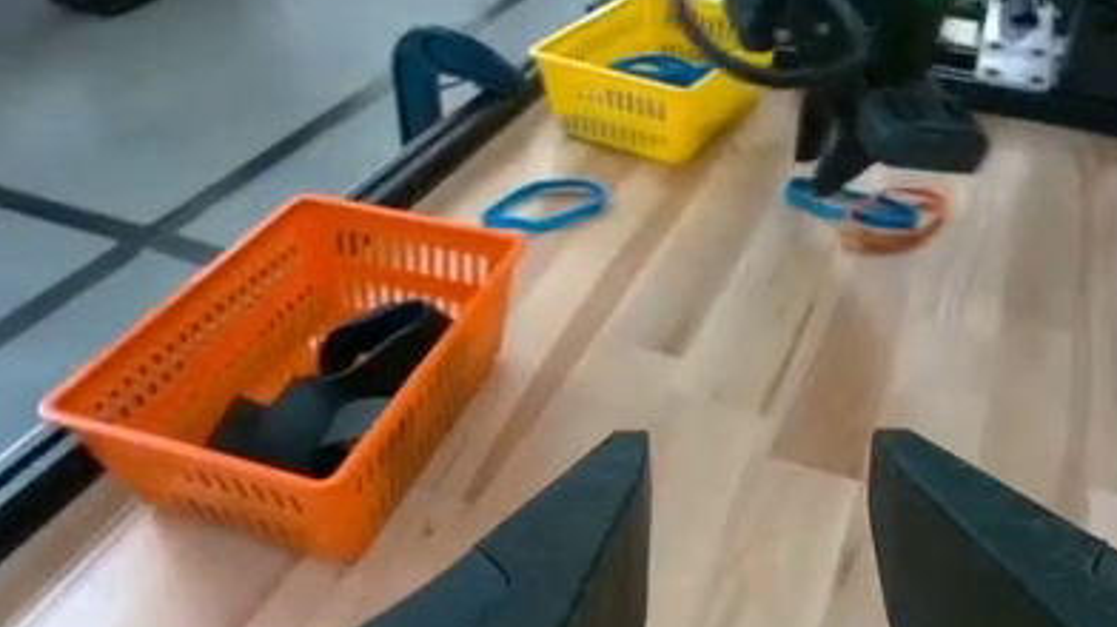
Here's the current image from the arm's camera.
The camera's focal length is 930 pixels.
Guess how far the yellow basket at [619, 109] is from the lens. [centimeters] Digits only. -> 55.4
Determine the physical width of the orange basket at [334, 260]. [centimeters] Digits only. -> 11.8
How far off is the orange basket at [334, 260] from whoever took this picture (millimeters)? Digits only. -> 421
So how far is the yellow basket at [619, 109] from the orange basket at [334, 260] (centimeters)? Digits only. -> 20.5
